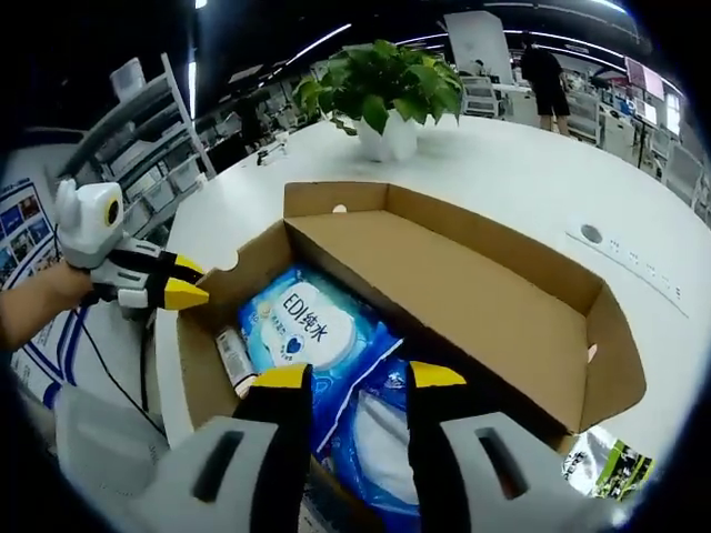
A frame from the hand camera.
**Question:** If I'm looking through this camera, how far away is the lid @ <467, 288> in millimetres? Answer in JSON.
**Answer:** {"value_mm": 153}

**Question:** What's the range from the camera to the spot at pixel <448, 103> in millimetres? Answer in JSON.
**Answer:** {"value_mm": 365}

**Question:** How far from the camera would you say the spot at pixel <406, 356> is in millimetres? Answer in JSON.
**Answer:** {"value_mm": 135}

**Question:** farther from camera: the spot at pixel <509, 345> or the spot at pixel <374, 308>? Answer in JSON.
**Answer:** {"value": "spot at pixel <374, 308>"}

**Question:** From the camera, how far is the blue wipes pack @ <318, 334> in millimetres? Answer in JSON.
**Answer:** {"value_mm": 174}

